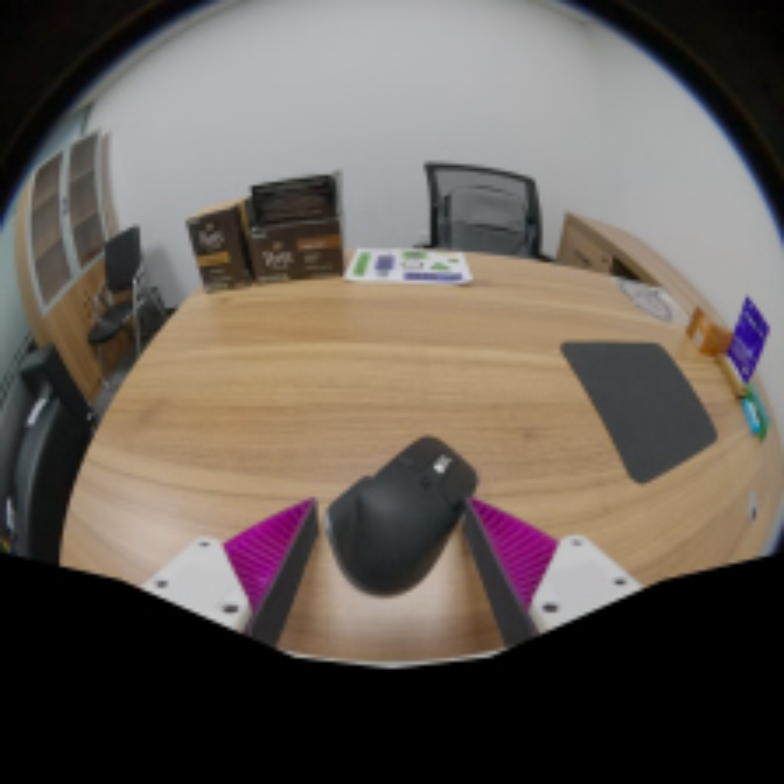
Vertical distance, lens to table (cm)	22
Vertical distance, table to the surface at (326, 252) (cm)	4
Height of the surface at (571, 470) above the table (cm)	0
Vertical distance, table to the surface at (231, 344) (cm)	0
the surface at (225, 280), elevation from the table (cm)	2
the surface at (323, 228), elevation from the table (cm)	9
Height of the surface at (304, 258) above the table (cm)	4
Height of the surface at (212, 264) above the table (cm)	5
